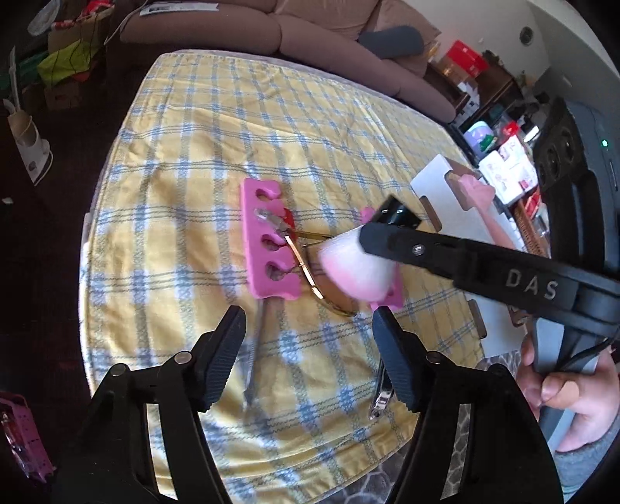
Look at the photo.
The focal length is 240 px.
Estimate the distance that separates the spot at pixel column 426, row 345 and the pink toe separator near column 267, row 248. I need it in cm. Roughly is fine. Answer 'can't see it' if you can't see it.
16 centimetres
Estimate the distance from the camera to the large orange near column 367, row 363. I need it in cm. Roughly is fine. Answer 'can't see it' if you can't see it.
can't see it
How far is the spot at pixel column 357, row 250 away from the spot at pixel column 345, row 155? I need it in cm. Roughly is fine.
15 centimetres
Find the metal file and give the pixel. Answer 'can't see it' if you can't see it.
column 252, row 349
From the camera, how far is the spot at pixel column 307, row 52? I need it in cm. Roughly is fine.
67 centimetres
